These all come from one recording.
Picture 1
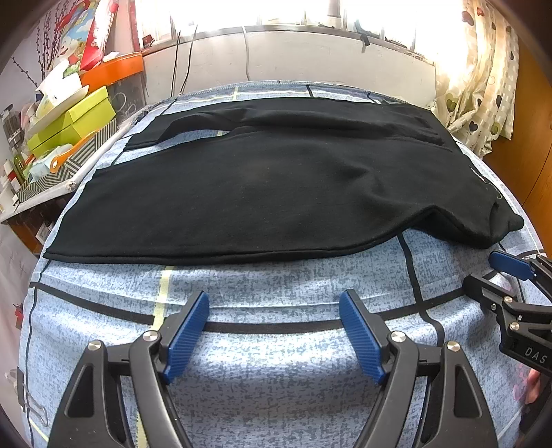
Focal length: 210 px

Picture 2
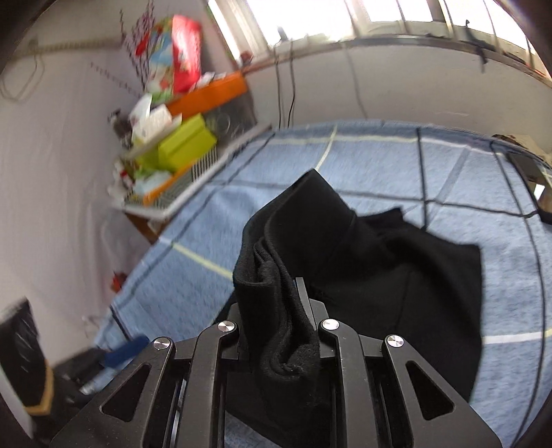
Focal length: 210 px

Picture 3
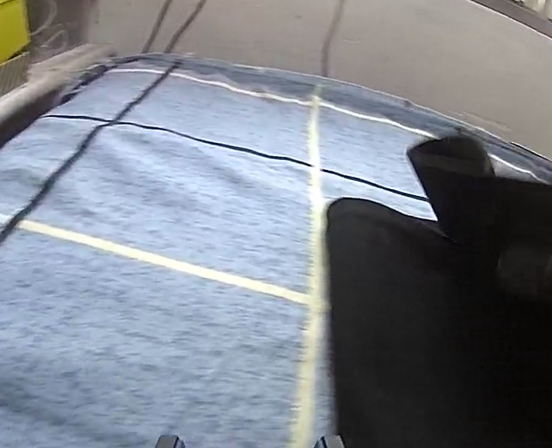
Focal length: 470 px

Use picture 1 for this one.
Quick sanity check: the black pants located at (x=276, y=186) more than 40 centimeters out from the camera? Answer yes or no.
No.
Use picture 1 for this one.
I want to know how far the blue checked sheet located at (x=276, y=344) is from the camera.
About 9.8 centimeters.
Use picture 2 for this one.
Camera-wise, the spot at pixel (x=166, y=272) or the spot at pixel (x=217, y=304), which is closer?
The spot at pixel (x=217, y=304).
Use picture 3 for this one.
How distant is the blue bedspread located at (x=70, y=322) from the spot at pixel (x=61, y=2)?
About 56.4 centimeters.
